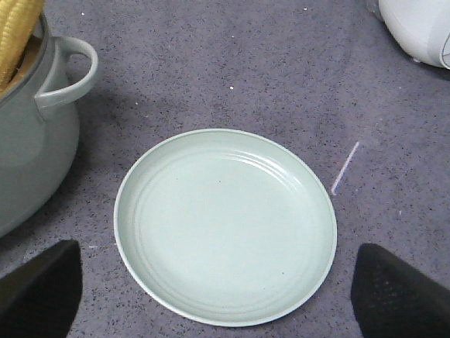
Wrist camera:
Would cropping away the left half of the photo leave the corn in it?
No.
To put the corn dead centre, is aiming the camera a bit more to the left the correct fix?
Yes.
